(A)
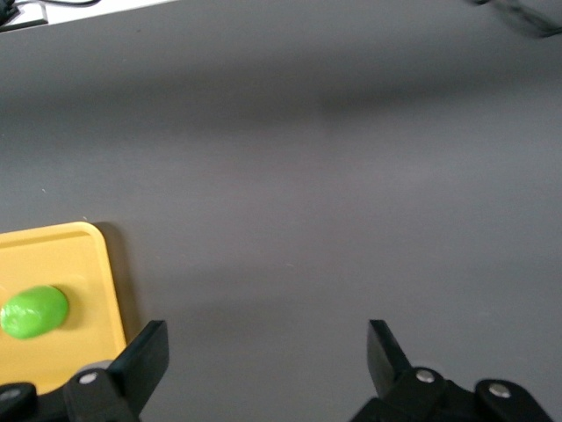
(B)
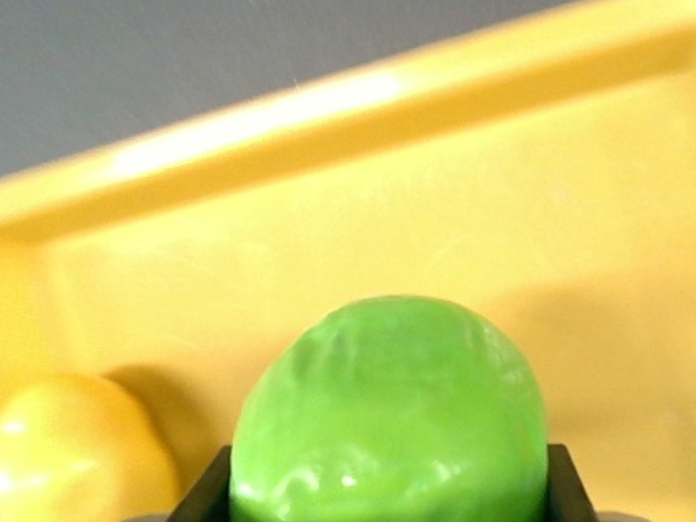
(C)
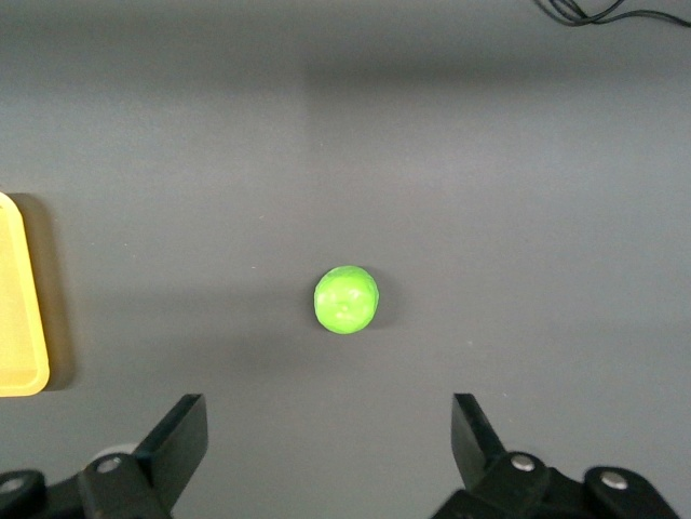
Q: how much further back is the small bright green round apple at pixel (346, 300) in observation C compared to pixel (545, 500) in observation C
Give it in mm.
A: 361
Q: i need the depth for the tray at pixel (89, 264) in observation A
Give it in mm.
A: 538
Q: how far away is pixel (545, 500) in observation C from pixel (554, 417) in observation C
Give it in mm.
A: 537
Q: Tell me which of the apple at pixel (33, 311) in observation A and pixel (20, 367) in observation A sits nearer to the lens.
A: apple at pixel (33, 311) in observation A
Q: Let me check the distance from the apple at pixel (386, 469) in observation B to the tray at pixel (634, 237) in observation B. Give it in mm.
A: 137
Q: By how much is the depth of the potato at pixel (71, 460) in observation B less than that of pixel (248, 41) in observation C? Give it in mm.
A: 253
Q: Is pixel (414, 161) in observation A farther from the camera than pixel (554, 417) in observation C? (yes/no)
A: No
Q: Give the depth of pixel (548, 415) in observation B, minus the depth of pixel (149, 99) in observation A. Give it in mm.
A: -283
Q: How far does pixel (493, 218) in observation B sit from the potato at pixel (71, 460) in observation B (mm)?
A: 167
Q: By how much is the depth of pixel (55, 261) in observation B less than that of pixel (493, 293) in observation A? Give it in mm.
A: 210
